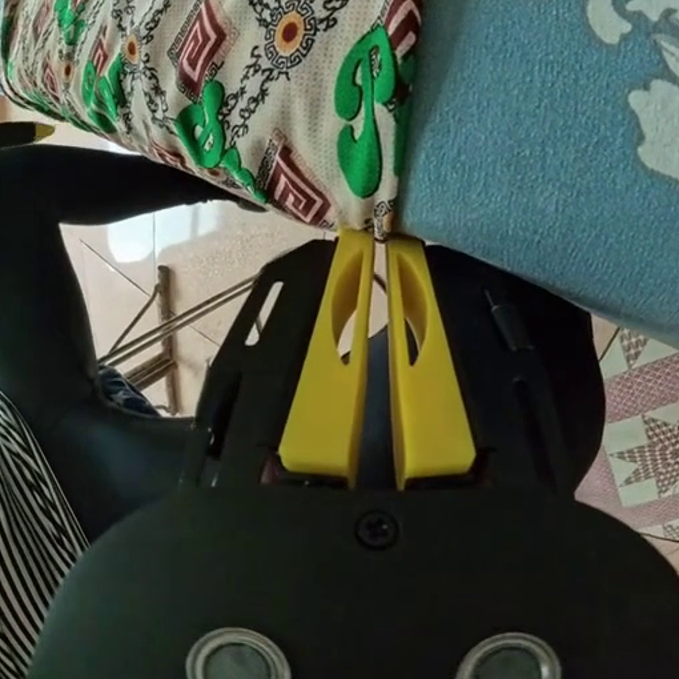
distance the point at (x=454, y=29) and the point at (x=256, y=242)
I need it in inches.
41.6

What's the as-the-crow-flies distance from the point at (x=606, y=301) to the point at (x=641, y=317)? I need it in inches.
0.8

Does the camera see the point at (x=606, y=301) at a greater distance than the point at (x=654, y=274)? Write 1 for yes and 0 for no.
1

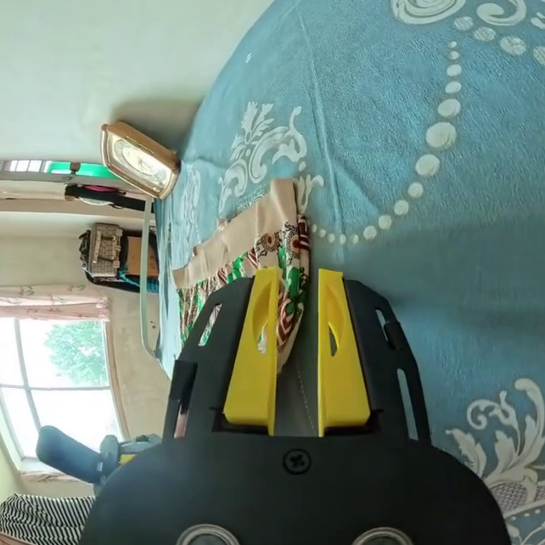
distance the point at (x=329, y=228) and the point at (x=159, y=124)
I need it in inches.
40.6

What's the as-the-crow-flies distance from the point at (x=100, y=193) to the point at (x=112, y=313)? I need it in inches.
104.7

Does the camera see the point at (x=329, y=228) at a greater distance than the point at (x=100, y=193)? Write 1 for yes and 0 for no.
0

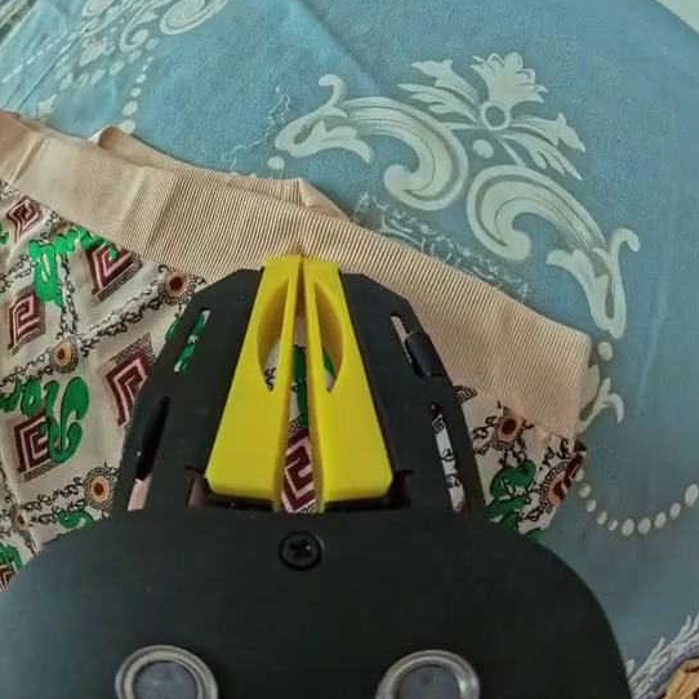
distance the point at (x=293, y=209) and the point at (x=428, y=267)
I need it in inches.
3.7

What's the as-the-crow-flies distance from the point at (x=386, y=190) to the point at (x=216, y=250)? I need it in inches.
4.9

